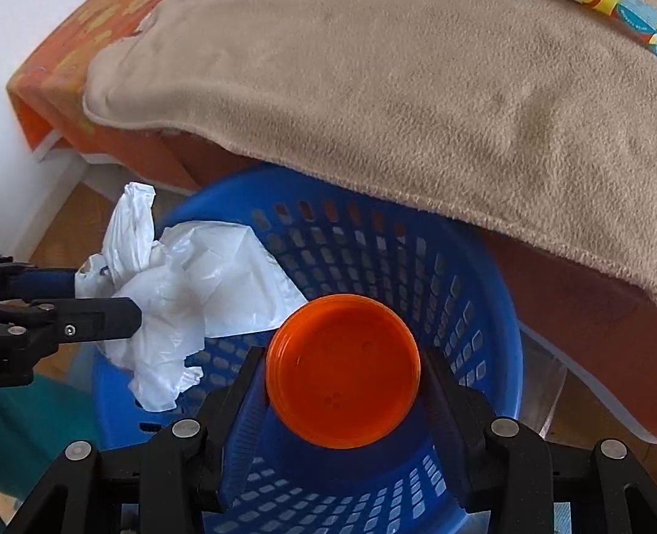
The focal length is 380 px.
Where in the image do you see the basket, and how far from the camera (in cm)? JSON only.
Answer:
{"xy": [354, 514], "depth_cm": 23.7}

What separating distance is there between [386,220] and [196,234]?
0.384 feet

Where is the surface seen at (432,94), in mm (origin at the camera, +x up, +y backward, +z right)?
(78, -155, 47)

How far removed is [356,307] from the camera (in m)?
0.110

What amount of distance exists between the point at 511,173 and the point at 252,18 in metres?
0.205

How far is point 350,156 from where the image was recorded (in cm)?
15.6

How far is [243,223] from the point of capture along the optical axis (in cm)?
26.6

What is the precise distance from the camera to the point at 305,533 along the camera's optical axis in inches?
7.93

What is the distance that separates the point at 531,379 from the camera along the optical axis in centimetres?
35.9

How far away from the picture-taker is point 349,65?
0.575 feet

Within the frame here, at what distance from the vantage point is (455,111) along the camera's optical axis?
14.8 cm

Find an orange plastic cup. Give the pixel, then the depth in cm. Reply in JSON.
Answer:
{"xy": [345, 369], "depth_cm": 11.0}

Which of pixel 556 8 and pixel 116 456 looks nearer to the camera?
pixel 116 456

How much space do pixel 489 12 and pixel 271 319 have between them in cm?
22.0

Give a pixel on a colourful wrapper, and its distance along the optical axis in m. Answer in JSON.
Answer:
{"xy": [619, 9], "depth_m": 0.138}

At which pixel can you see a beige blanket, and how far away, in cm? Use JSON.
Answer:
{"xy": [477, 95], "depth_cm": 15.0}

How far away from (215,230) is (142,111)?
0.099 m

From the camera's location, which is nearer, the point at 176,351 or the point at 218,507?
the point at 218,507

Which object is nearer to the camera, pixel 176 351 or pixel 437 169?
pixel 437 169

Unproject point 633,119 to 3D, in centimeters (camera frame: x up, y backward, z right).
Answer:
(7.0, -12.7, 14.5)

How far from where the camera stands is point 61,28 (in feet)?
1.556
